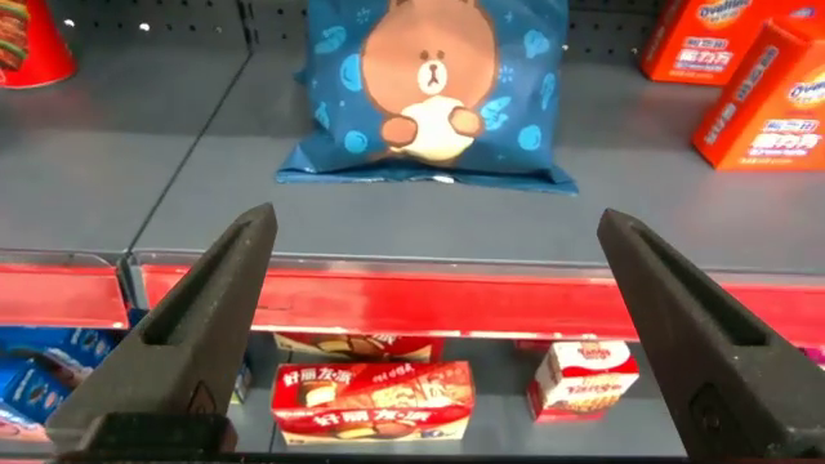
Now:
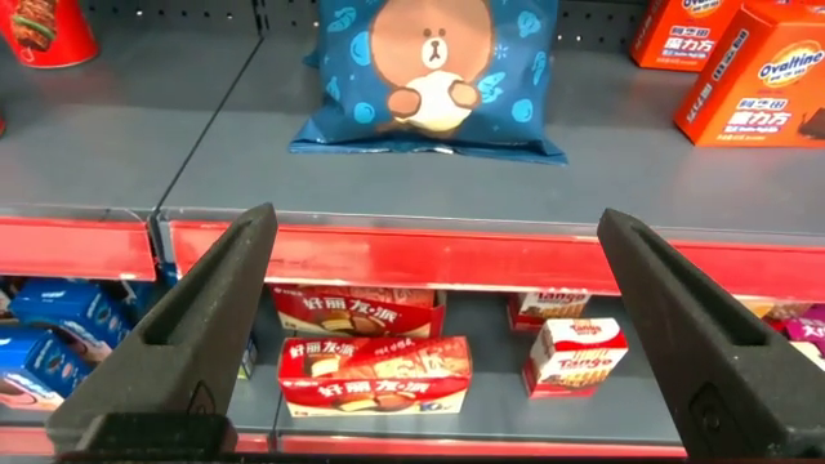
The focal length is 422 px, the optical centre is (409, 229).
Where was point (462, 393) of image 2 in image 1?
[464, 421]
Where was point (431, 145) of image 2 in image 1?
[429, 173]
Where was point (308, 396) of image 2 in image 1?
[304, 424]
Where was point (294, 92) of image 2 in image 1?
[283, 113]
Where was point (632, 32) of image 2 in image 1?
[643, 43]
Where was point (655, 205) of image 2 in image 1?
[676, 241]
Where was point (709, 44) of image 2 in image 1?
[727, 56]
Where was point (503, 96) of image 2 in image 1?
[508, 122]
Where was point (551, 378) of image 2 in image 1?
[558, 403]
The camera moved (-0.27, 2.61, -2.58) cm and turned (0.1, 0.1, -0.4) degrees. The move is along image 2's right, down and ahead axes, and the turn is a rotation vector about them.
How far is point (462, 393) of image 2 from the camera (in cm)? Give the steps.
Match in image 1: (464, 421)
Lens distortion: small
With the camera's turn undone = (464, 421) rotated by (-0.1, -0.1, 0.4) degrees = (462, 422)
Shift in y = 422 - 393 = 29 px
Pixels from centre = 422 - 229 = 193 px
Depth = (focal length * move down - pixels from centre * move ahead) / shift = (422 * 2.61 - 193 * (-2.58)) / 29 = (1101.42 - (-497.94)) / 29 = 1599.36 / 29 = 55.2 cm
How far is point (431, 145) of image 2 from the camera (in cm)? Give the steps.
Match in image 1: (429, 173)
Lens distortion: small
With the camera's turn undone = (429, 173) rotated by (-0.1, -0.1, 0.4) degrees = (429, 174)
Shift in y = 174 - 145 = 29 px
Pixels from centre = 174 - 229 = -55 px
Depth = (focal length * move down - pixels from centre * move ahead) / shift = (422 * 2.61 - (-55) * (-2.58)) / 29 = (1101.42 - 141.9) / 29 = 959.52 / 29 = 33.1 cm
